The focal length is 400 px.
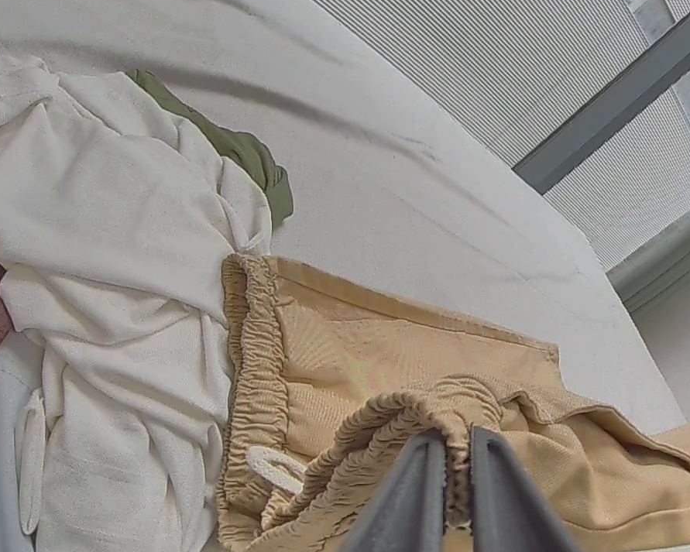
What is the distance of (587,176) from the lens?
4.225ft

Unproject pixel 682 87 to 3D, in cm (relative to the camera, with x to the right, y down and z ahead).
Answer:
(117.7, -66.1, 98.9)

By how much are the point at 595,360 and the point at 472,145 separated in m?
0.696

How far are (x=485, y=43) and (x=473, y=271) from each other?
2.992ft

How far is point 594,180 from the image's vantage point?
129.1 cm

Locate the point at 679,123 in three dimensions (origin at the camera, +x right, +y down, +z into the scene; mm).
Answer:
(1236, -560, 1086)

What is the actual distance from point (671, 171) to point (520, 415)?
175.7 centimetres

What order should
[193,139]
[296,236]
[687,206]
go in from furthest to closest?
[687,206], [296,236], [193,139]

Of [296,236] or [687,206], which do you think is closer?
[296,236]

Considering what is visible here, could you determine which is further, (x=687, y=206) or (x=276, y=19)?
(x=687, y=206)

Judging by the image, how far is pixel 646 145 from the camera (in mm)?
1169

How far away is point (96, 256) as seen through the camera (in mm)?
175

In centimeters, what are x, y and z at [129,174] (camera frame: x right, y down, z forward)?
(-12.1, -5.2, 21.1)

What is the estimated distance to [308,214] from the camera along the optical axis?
37.9cm

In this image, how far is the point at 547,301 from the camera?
662 mm

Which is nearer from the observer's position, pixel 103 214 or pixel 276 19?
pixel 103 214

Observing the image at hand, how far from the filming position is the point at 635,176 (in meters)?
1.264

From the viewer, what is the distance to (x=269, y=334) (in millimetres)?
227

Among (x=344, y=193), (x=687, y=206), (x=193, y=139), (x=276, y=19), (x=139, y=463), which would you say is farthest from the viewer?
(x=687, y=206)

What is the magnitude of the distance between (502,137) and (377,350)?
124.3cm

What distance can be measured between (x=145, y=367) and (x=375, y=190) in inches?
14.64

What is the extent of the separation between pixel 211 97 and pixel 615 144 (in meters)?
1.401

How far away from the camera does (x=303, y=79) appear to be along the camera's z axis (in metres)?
0.535
